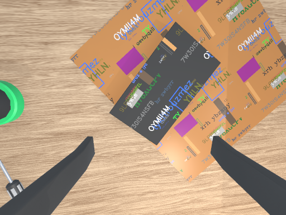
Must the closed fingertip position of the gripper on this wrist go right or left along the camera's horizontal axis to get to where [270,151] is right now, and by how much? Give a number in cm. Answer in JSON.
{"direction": "right", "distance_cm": 33.5}

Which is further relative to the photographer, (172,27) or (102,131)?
(102,131)

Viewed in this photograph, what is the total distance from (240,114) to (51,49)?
45.5 centimetres

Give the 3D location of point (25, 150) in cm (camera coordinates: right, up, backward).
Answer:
(-26.3, -9.6, -31.6)

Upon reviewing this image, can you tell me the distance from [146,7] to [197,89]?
0.20 m

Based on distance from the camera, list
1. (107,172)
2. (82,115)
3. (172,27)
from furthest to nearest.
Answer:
(107,172) > (82,115) > (172,27)

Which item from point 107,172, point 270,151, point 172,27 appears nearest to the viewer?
point 172,27

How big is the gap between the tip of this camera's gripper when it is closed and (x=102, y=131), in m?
0.22

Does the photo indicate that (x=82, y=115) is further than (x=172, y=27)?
Yes

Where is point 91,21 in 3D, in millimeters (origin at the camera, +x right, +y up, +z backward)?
(-104, 173, -286)

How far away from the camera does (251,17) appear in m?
0.31

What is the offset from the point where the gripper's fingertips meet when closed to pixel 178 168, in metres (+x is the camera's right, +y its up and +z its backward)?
(0.081, -0.120, -0.230)

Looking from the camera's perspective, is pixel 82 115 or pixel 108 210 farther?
pixel 108 210

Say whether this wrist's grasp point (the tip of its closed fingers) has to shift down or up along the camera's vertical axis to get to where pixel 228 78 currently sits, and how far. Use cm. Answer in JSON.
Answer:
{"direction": "up", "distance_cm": 10.2}

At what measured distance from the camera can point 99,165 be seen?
0.34 meters

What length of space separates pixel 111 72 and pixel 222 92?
0.862 feet

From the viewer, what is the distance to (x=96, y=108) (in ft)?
1.04

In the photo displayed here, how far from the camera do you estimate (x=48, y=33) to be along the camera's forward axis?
28.2 centimetres

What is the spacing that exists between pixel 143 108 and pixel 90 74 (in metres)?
0.13

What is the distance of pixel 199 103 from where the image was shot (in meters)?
0.34

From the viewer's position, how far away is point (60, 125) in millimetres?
314

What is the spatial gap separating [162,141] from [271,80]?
0.30 m

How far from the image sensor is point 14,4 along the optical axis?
26.8 cm

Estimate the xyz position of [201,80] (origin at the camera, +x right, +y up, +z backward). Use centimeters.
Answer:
(12.4, 5.6, -29.6)

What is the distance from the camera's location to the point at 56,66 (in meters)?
0.29

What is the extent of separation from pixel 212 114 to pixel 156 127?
14.9 cm

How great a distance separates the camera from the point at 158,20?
0.30 meters
